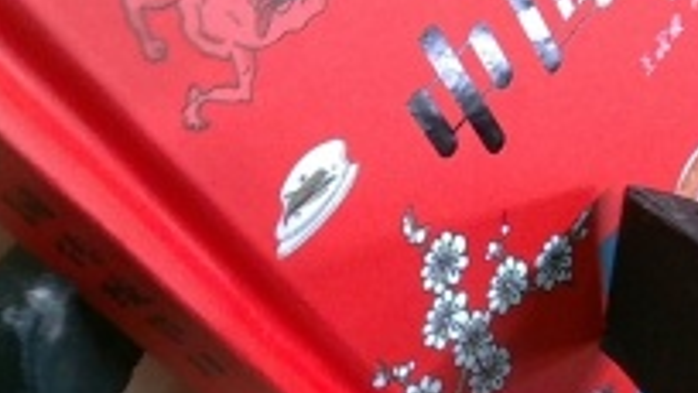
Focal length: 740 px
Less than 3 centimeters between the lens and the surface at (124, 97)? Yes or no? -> No
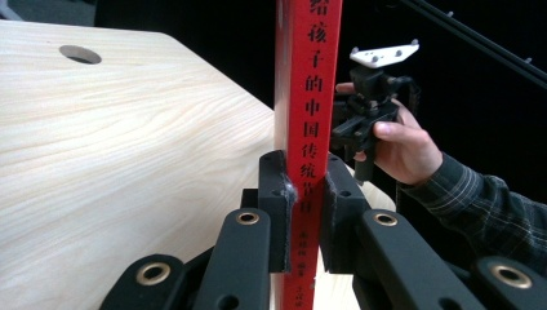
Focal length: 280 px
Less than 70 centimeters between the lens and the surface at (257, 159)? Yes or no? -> Yes
